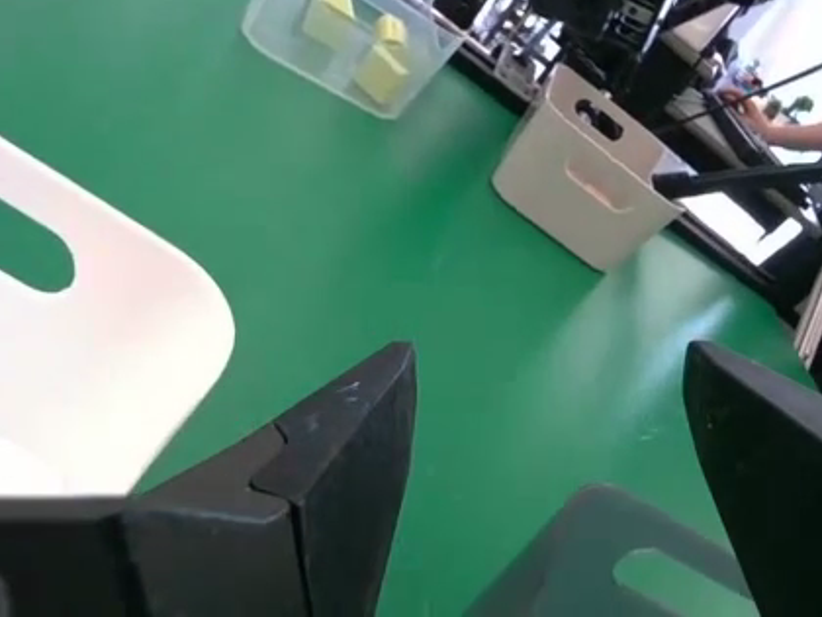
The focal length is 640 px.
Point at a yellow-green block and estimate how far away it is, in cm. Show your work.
Location: (331, 8)
Edges: (307, 6), (352, 20)
Size in pixels = sqrt((352 - 307)**2 + (20 - 6)**2) = 47 px
Real size ~ 2.9 cm
Depth = focal length * real size / size in pixels = 640 * 2.9 / 47 = 39.5 cm
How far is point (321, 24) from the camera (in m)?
0.416
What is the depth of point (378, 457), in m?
0.083
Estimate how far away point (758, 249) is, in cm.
84.8
